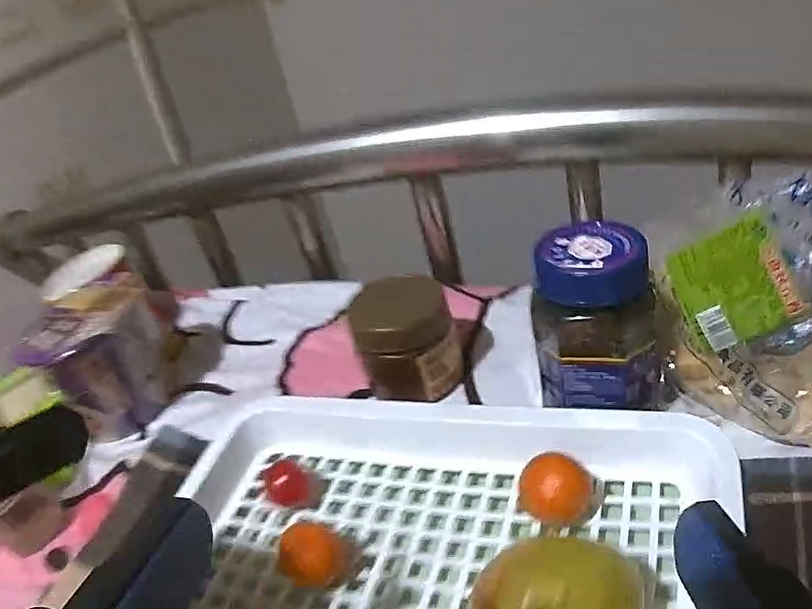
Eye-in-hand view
Question: If we cropped this photo down to only its left half, would the large yellow-green fruit near (567,597) still be in it?
Answer: no

Question: Facing the lens head-on, would the blue-lidded jar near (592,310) be off to your right or left?
Answer: left

Question: If you cut the picture in two and binned the half with the large yellow-green fruit near (567,597), which half, left or right, did you bin?
Answer: right

Question: After applying np.flipud to the image, which would appear higher, the blue-lidded jar or the large yellow-green fruit near (567,597)?
Answer: the large yellow-green fruit

Question: Would the large yellow-green fruit near (567,597) need a longer hook than the blue-lidded jar to pull it in to the camera?
Answer: no

Question: Cropping away the lower part of the picture bit by bit, which of the blue-lidded jar or the large yellow-green fruit near (567,597) is the last to remain?
Answer: the blue-lidded jar

